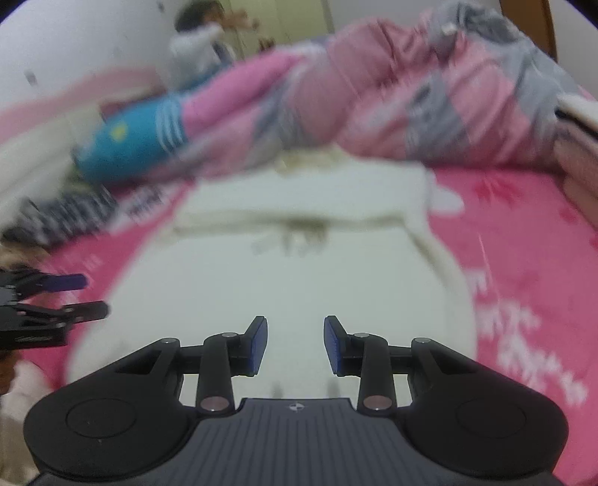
Could you estimate how far pixel (396, 116) is from the camera?
The distance between the camera and pixel (396, 116) comes out to 0.455 meters.
Is the camera closer to pixel (298, 333) than to pixel (162, 179)? Write 1 for yes and 0 for no.
1
Is pixel (260, 249) in front of pixel (351, 256), as seen from the camera? Write 1 for yes and 0 for no.
0
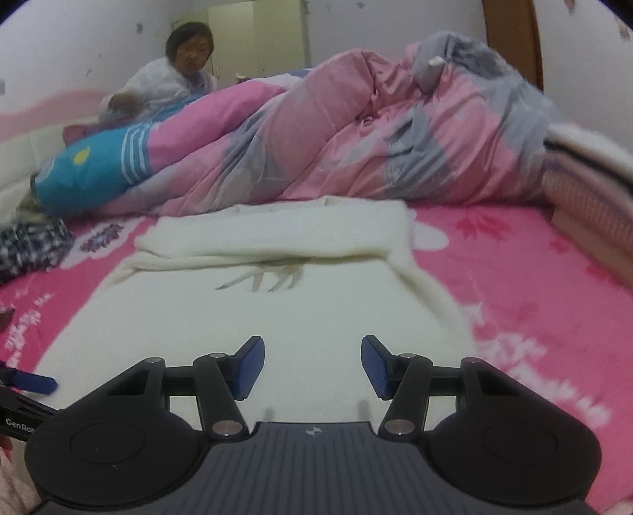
Could you estimate how far pixel (214, 364) is from the camera?
The distance between the camera and pixel (214, 364) comes out to 0.088 meters.
Is the camera closer to pixel (156, 123) than to pixel (440, 386)? Write 1 for yes and 0 for no.
0
